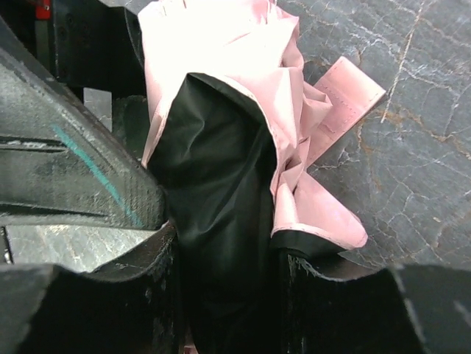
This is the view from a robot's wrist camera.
hmm, the narrow pink strap at (354, 94)... left of my hand or right? Tell me briefly. Easy: right.
What's the along-axis gap between the gripper tips and the narrow pink strap at (354, 94)? Tell me briefly. 4.8 cm ahead.
Fingertips to the umbrella at (238, 132), what's the distance? Tell me briefly. 6.2 cm from the fingertips.
